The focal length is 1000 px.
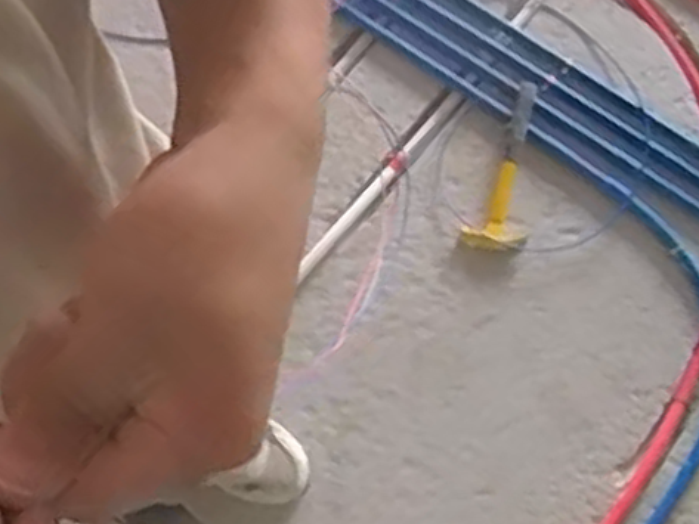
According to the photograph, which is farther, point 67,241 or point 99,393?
point 67,241

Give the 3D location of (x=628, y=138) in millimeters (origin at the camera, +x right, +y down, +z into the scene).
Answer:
(437, -194, 1561)

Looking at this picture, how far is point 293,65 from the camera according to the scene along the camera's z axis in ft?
1.032

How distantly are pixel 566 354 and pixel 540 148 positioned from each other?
1.080 feet

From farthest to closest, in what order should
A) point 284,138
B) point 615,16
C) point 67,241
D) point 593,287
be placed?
point 615,16, point 593,287, point 67,241, point 284,138

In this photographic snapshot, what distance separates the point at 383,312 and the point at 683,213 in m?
0.492

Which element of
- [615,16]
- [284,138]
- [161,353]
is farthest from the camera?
[615,16]

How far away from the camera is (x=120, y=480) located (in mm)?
281

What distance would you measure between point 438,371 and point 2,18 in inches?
48.92

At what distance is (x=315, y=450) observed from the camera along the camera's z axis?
142.5cm

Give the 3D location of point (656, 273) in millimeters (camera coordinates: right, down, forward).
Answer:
(463, 18, 1501)

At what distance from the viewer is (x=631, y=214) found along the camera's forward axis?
1532 millimetres

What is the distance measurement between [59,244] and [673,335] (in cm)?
127.2

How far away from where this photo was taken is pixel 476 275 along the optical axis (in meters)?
1.521

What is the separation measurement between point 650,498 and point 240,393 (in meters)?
1.248

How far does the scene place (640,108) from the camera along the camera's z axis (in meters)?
1.591

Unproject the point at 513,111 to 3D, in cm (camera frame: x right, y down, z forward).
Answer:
(25.8, -23.7, 156.8)

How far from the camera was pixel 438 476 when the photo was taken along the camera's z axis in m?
1.417

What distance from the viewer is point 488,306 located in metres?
1.501

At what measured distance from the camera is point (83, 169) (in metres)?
0.321

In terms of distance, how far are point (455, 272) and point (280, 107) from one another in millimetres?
1235

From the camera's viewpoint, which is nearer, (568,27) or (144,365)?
(144,365)

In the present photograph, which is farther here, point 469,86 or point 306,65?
point 469,86
